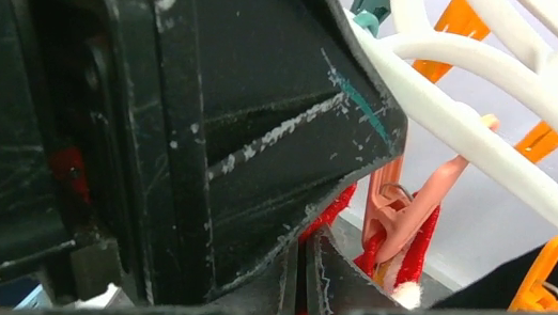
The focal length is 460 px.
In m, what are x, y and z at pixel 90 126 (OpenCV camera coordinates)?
(-0.027, -0.004, 0.069)

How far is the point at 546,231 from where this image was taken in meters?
0.56

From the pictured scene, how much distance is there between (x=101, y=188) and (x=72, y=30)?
24mm

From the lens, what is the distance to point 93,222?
76mm

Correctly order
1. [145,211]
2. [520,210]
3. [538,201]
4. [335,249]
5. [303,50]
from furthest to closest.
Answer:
[520,210]
[538,201]
[335,249]
[303,50]
[145,211]

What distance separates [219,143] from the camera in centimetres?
8.0

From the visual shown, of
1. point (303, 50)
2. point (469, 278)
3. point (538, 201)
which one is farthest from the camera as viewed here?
point (469, 278)

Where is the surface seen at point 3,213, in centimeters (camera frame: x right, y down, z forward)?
(-3.6, 0.7, 6.3)

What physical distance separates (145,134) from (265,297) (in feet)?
0.13

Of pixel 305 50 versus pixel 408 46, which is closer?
pixel 305 50

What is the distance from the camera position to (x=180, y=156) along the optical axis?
0.206 ft

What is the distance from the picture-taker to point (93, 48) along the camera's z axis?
0.06 meters

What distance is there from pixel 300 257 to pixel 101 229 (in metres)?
0.05

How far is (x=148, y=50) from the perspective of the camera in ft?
0.18

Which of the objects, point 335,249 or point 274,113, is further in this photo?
point 335,249

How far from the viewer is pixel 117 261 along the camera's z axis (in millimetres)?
73

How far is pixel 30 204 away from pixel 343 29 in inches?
2.39

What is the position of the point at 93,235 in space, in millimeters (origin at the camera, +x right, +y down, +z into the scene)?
(-28, 12, 72)

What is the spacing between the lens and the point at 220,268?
0.287 ft

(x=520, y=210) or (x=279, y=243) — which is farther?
(x=520, y=210)

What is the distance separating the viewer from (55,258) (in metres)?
0.07

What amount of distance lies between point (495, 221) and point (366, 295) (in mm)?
584

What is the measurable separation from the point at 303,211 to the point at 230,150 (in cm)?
2.8
